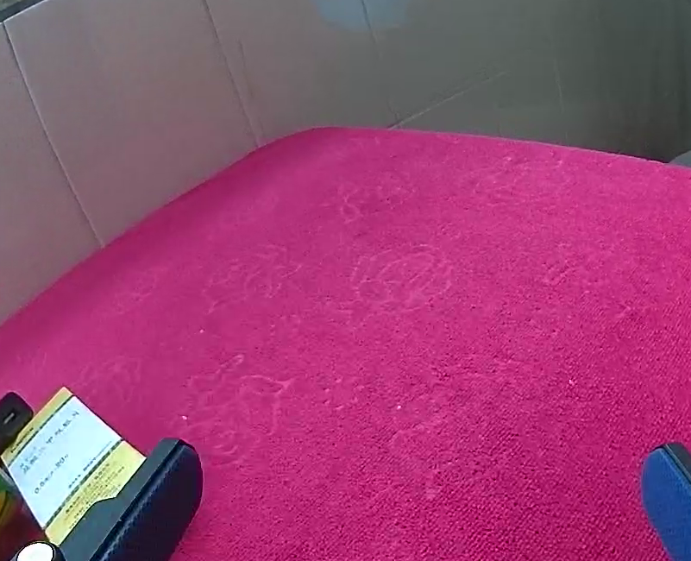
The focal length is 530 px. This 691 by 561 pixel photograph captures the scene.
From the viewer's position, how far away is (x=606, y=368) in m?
0.185

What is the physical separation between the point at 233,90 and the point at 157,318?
0.296 meters

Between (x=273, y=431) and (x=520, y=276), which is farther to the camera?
(x=520, y=276)

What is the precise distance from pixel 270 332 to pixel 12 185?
0.325m

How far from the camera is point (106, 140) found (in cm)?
46.3

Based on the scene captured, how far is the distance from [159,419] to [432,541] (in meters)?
0.155

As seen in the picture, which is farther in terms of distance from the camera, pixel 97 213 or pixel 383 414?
pixel 97 213

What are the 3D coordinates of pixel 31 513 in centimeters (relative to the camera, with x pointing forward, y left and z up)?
(21.4, 16.2, -11.2)

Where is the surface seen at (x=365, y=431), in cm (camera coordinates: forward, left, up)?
(20.3, -0.7, -5.9)

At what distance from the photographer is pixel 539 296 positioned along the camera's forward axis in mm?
232

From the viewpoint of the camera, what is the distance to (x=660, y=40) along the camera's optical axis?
1081 mm

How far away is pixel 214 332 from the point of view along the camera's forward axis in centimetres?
29.7

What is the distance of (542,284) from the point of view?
23.9cm

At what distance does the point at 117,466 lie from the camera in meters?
0.199

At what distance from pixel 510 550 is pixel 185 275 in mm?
293

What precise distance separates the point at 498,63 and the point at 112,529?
2.693ft

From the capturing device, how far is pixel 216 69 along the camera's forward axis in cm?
51.0

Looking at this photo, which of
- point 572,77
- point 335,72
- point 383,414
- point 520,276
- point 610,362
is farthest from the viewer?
point 572,77

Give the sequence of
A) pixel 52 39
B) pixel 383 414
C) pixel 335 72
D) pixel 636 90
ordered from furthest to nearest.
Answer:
pixel 636 90
pixel 335 72
pixel 52 39
pixel 383 414

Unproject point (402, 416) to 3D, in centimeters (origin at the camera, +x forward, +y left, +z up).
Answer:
(20.3, -2.2, -5.3)

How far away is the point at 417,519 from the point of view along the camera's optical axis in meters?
0.164

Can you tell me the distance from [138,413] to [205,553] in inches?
4.10

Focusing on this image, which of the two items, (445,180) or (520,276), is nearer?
(520,276)
